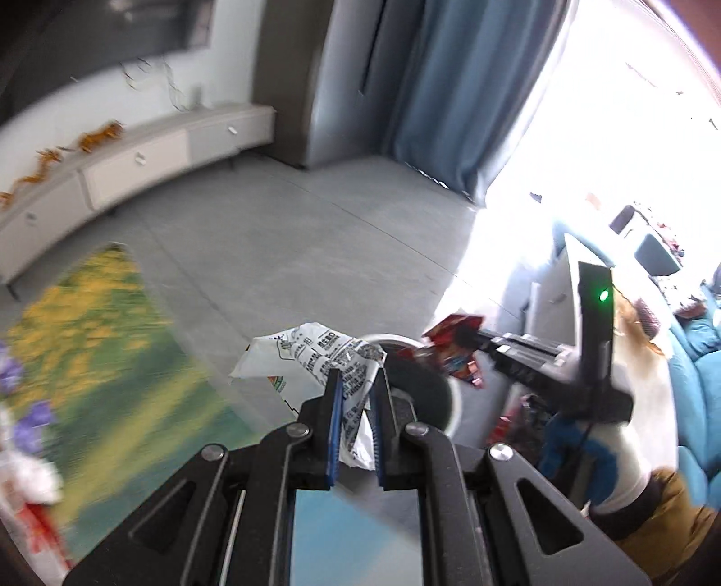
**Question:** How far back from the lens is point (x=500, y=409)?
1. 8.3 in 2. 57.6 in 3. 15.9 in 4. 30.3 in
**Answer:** 4. 30.3 in

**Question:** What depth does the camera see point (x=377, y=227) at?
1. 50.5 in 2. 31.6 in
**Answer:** 1. 50.5 in

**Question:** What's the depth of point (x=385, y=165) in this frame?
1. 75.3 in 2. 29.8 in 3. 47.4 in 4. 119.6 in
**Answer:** 1. 75.3 in

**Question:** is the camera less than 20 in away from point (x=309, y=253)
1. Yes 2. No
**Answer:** 2. No

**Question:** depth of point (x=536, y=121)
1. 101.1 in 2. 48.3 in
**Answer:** 2. 48.3 in

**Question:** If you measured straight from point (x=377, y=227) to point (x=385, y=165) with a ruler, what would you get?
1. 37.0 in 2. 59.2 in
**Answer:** 1. 37.0 in

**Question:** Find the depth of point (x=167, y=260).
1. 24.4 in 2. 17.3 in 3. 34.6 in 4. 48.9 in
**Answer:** 3. 34.6 in

